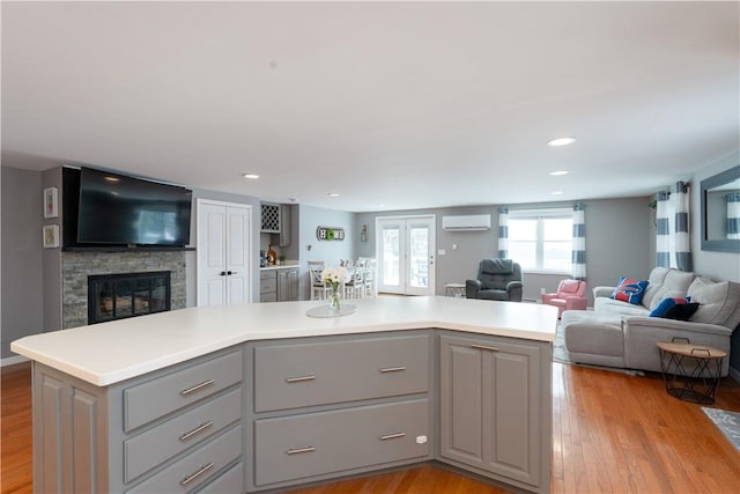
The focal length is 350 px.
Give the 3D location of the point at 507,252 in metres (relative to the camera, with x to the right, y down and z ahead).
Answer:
(2.93, 0.12, 7.43)

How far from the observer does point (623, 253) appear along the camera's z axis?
6.51 metres

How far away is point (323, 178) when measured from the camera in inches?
175

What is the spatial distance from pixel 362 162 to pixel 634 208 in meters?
5.74

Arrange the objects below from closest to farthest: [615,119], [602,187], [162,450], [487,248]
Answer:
[162,450] → [615,119] → [602,187] → [487,248]

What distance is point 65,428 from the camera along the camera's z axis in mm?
1353

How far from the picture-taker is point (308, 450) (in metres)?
1.83

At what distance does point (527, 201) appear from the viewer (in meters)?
7.00

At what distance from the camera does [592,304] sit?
6.63 meters

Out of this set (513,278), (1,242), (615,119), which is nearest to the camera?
(615,119)

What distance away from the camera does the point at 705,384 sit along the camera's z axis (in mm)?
3254

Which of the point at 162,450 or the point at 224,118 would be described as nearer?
the point at 162,450

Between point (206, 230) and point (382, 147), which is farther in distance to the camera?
point (206, 230)

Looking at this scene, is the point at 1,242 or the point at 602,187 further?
the point at 602,187

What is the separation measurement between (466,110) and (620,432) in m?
2.45

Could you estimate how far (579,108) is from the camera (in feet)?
7.03

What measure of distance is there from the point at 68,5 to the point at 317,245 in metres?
6.77

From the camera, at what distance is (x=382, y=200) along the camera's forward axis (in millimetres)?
6680

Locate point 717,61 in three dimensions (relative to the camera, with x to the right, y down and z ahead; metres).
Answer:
(1.60, -0.85, 1.60)

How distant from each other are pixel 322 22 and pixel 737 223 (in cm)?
422

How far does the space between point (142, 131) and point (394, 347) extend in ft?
7.88

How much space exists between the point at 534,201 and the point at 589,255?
144 cm

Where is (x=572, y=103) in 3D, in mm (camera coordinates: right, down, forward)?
(1212, -856, 2072)
